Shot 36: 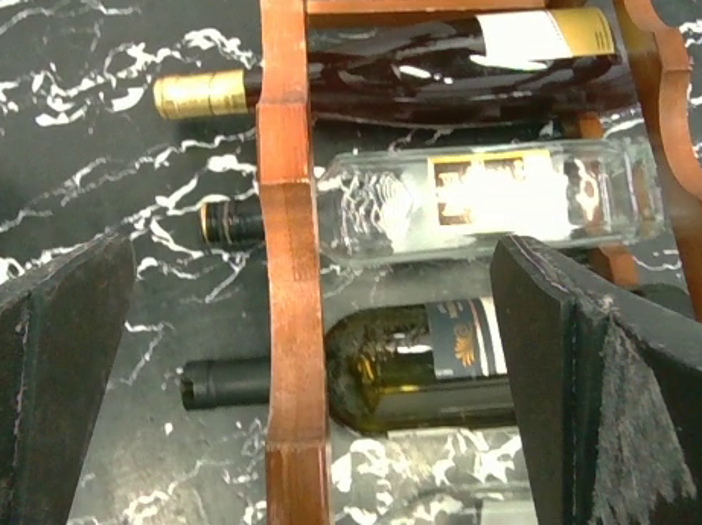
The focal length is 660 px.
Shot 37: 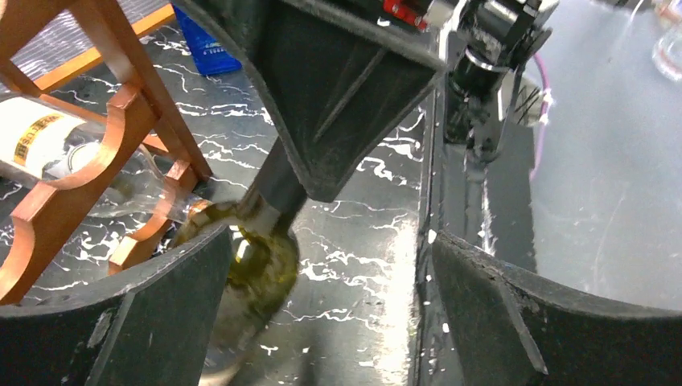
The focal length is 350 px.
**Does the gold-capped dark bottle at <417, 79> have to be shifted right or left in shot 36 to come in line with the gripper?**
left

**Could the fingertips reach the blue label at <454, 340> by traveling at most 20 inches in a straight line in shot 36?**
yes

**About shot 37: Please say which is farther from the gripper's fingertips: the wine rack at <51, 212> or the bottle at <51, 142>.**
bottle

